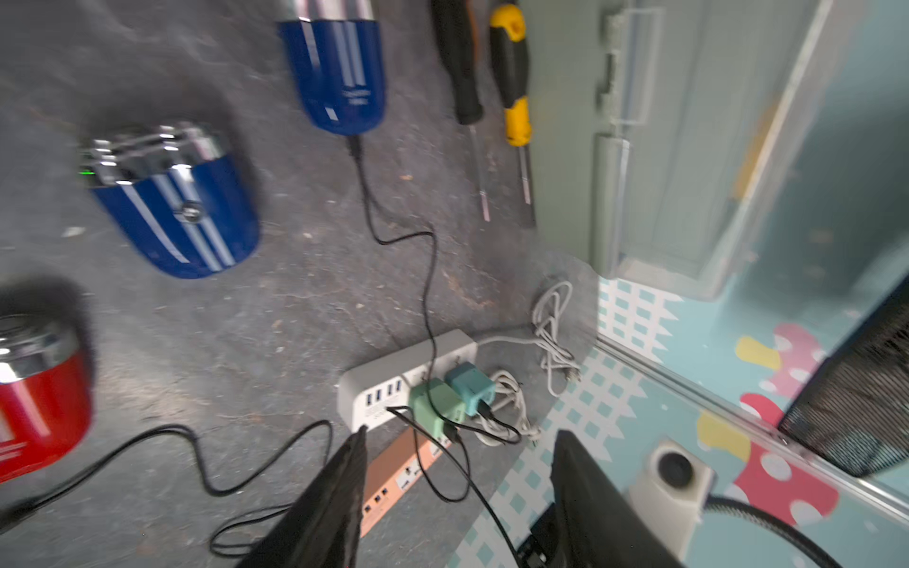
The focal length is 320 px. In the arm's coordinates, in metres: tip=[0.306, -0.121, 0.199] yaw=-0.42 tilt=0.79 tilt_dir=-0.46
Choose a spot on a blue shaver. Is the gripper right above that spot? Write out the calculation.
Blue shaver: pixel (329, 30)
Where the gripper would land: (261, 257)
Offset right in the picture: about 0.052 m
Offset up in the picture: about 0.115 m
Picture right, in the arm's axes = (cos(yaw), sin(yaw)) = (cos(-0.42), sin(-0.42)) = (0.913, -0.408)
Picture up, in the arm's axes = (-sin(yaw), cos(yaw)) = (0.408, 0.913)
Move = offset right * picture right + offset up * picture up = 0.052 * (0.913, -0.408) + 0.115 * (0.408, 0.913) = (0.094, 0.084) m
Target = tip + move = (0.306, -0.121) + (0.094, 0.084) = (0.400, -0.037) m
Distance to move = sqrt(0.094^2 + 0.084^2) = 0.126 m
Lined up (within 0.02 m)? 0.126 >= 0.02, so no
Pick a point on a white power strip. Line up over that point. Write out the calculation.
White power strip: pixel (377, 385)
Where the gripper would land: (261, 257)
Offset right in the picture: about 0.052 m
Offset up in the picture: about -0.128 m
Picture right, in the arm's axes = (cos(yaw), sin(yaw)) = (cos(-0.42), sin(-0.42)) = (0.913, -0.408)
Picture up, in the arm's axes = (-sin(yaw), cos(yaw)) = (0.408, 0.913)
Move = offset right * picture right + offset up * picture up = 0.052 * (0.913, -0.408) + (-0.128) * (0.408, 0.913) = (-0.005, -0.138) m
Target = tip + move = (0.306, -0.121) + (-0.005, -0.138) = (0.301, -0.259) m
Distance to move = sqrt((-0.005)^2 + (-0.138)^2) = 0.138 m
Lined up before moving (within 0.02 m)? 0.138 >= 0.02, so no
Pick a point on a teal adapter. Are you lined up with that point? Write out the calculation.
Teal adapter: pixel (475, 387)
Where the gripper would land: (261, 257)
Offset right in the picture: about 0.142 m
Offset up in the picture: about -0.170 m
Picture right, in the arm's axes = (cos(yaw), sin(yaw)) = (cos(-0.42), sin(-0.42)) = (0.913, -0.408)
Picture up, in the arm's axes = (-sin(yaw), cos(yaw)) = (0.408, 0.913)
Move = offset right * picture right + offset up * picture up = 0.142 * (0.913, -0.408) + (-0.170) * (0.408, 0.913) = (0.060, -0.213) m
Target = tip + move = (0.306, -0.121) + (0.060, -0.213) = (0.366, -0.334) m
Distance to move = sqrt(0.060^2 + (-0.213)^2) = 0.221 m
Lined up (within 0.02 m)? 0.221 >= 0.02, so no
